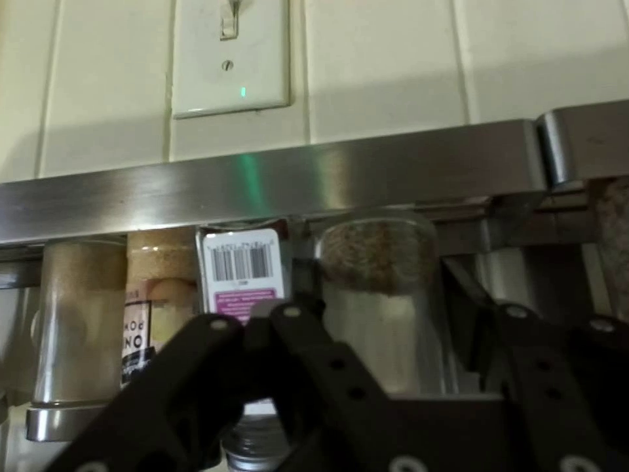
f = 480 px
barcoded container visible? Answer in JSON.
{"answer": true}

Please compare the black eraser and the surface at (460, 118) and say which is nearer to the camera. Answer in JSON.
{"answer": null}

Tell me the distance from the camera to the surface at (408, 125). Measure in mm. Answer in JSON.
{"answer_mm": 255}

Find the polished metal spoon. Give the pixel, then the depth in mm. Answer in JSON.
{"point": null, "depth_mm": null}

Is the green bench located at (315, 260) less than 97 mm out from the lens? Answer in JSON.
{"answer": null}

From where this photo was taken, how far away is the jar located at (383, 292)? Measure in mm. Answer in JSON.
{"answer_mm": 159}

